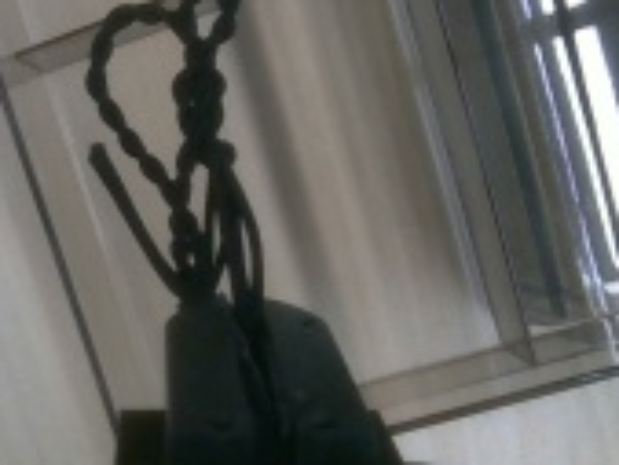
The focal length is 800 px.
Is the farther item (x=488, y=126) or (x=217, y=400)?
(x=488, y=126)

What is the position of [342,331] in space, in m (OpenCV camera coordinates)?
(0.008, 0.027, 0.215)

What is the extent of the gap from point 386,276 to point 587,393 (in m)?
0.064

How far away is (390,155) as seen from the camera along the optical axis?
0.695 feet

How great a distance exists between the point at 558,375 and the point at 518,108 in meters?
0.071

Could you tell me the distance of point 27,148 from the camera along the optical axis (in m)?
0.200

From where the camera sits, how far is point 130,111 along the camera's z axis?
0.203 metres

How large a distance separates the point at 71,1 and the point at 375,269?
10.3cm

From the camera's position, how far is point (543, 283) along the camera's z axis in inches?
8.69

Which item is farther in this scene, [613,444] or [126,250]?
[613,444]

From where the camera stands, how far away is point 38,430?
0.207 meters

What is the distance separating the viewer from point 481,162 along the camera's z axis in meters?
0.215

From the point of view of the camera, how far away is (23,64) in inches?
7.78

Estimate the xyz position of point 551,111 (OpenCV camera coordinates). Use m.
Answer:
(0.058, -0.029, 0.216)

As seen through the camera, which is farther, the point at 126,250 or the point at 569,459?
the point at 569,459

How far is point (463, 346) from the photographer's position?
0.220 metres

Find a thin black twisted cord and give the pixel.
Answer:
(181, 108)

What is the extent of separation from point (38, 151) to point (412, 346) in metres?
0.111
